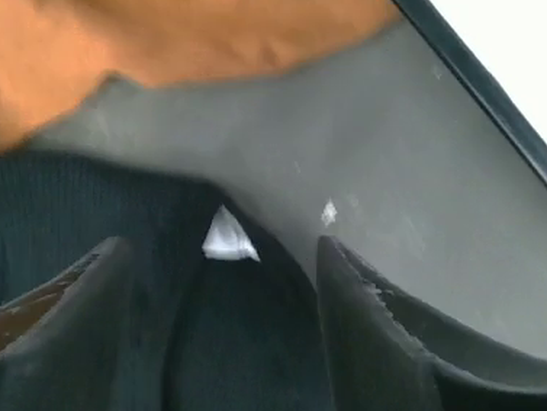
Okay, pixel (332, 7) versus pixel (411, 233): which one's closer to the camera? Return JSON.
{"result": "pixel (332, 7)"}
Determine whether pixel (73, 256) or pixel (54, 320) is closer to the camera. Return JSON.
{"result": "pixel (54, 320)"}
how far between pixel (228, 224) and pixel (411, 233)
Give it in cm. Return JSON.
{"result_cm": 5.6}
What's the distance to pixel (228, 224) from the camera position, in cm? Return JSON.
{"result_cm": 17.1}
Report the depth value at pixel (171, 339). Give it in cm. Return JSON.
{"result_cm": 17.3}
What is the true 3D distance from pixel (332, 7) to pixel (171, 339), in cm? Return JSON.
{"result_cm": 10.7}
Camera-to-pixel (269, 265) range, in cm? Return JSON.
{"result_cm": 17.2}
